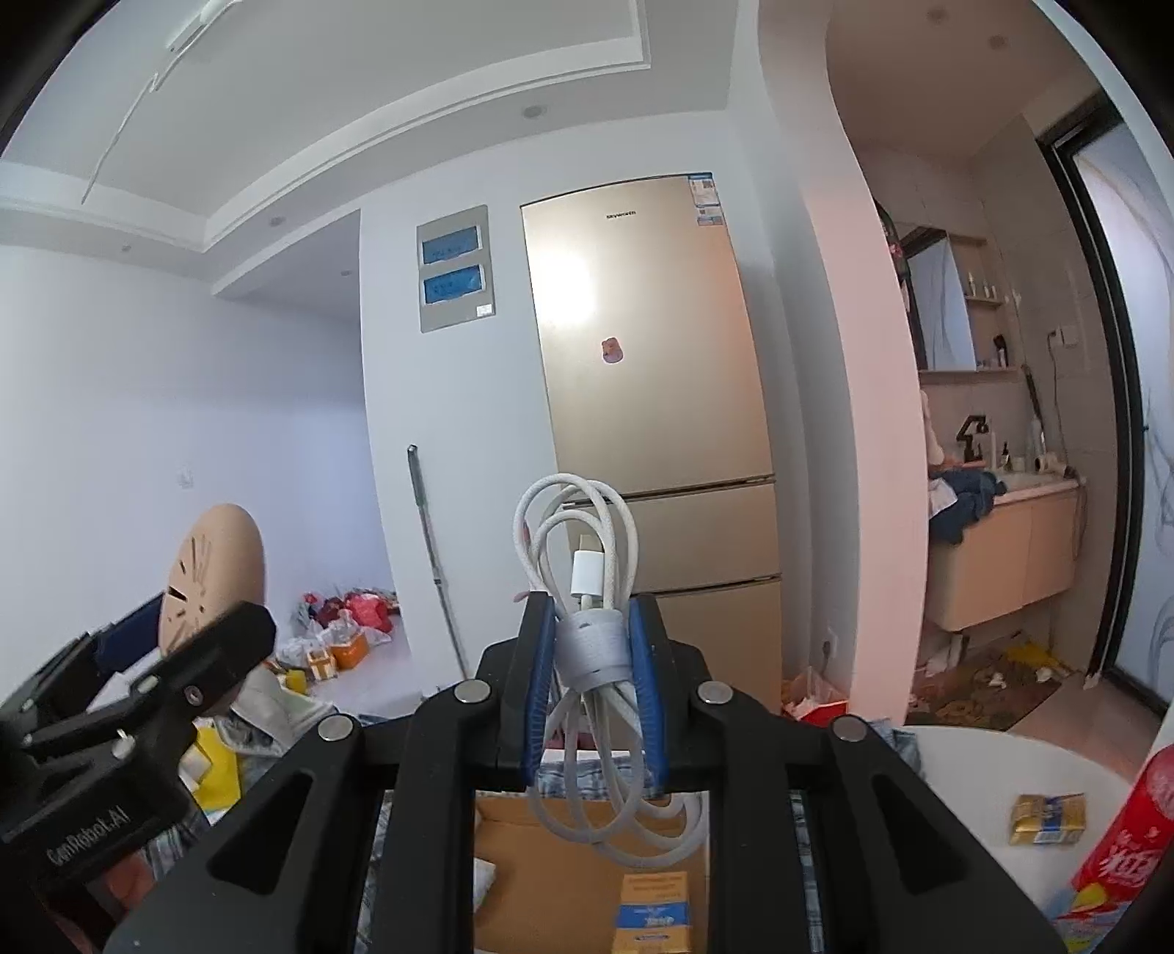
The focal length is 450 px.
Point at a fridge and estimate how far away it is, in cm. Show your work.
Location: (654, 389)
Edge pixels: (559, 468), (767, 436)
Size in the image = √((767 − 559)² + (468 − 436)²) = 210 px
True size ≈ 50.9 cm
Distance = focal length × true size / size in the image = 450 × 50.9 / 210 = 109.1 cm
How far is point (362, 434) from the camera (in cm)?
335.0
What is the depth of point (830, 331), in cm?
106.9
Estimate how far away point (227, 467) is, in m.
2.102
